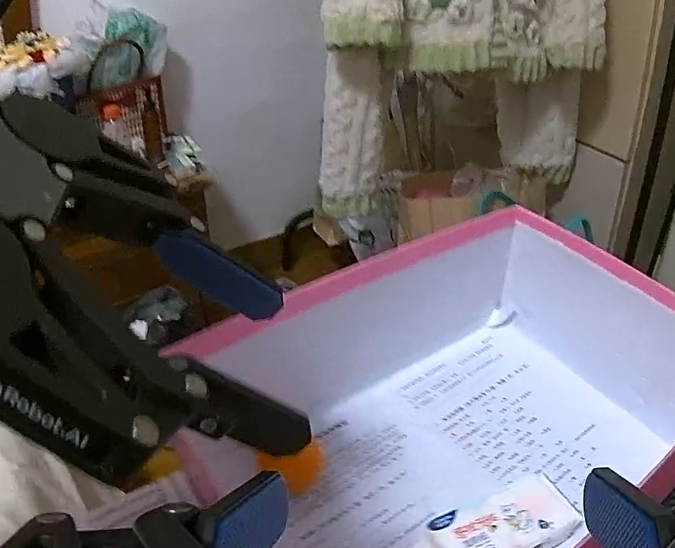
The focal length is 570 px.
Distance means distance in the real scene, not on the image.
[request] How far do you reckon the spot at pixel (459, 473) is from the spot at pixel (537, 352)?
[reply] around 5.4 inches
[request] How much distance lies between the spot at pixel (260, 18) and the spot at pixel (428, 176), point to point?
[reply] around 24.4 inches
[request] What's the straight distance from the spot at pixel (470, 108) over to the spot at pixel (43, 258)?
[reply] around 53.4 inches
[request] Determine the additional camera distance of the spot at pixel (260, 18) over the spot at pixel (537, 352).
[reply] around 38.1 inches
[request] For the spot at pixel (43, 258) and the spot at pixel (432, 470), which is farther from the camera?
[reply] the spot at pixel (432, 470)
